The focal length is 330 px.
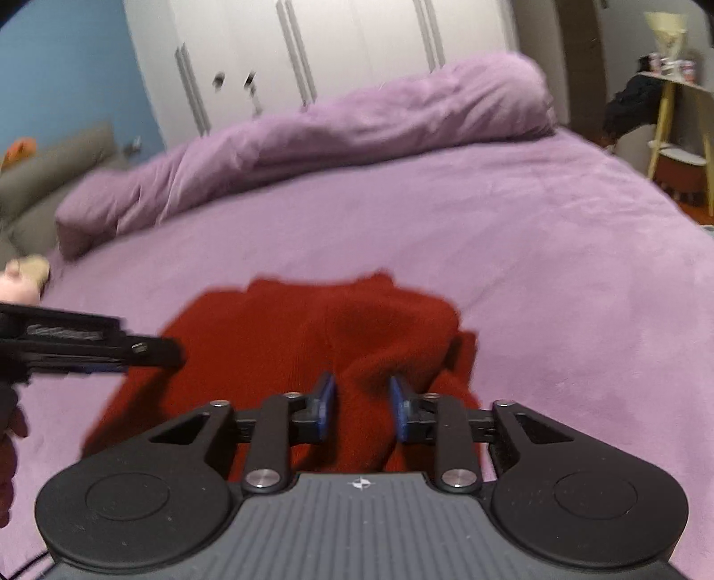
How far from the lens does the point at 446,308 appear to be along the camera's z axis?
7.27 inches

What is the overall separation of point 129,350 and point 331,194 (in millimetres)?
478

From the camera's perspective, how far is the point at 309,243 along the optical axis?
42.0cm

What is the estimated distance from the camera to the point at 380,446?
0.134 m

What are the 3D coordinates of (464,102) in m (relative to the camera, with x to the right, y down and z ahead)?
(0.217, -0.425, 0.584)

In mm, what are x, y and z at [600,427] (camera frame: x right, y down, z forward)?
(134, 69, 142)

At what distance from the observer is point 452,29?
1.343 m

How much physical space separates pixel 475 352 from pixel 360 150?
574mm

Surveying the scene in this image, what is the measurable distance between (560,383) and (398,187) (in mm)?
407

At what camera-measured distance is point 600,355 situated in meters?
0.178

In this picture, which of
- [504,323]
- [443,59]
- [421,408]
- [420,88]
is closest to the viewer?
[421,408]

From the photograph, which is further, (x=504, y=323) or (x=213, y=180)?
(x=213, y=180)

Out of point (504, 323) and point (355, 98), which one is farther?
point (355, 98)

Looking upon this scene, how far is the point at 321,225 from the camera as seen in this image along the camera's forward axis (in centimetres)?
45.7

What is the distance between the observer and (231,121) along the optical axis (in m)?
1.875

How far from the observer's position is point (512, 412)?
0.083m

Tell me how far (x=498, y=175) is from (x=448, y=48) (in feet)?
5.283

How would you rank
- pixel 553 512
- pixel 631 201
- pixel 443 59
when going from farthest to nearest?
pixel 443 59 → pixel 631 201 → pixel 553 512

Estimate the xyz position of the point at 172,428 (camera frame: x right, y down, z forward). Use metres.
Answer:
(-0.050, 0.033, 0.073)

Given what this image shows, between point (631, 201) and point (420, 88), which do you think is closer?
point (631, 201)

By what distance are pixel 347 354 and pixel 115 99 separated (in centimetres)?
257.8

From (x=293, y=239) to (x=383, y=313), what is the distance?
0.301m

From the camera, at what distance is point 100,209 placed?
80.1 cm
